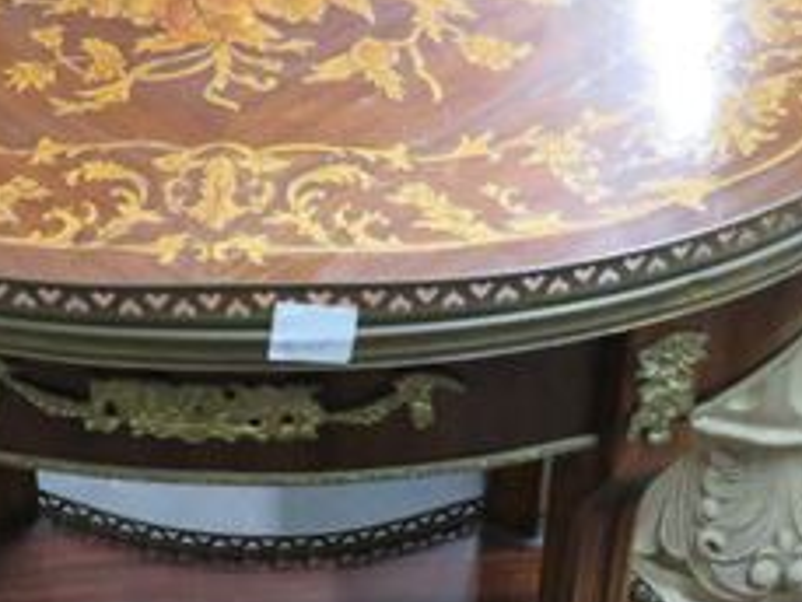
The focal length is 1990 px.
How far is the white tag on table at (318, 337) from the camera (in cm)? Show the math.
Edge pixels: (268, 333), (358, 333)
True size ≈ 4.5 cm
Size in the image = 358 - 268 = 90 px
Depth = focal length × true size / size in the image = 1990 × 4.5 / 90 = 99.5 cm
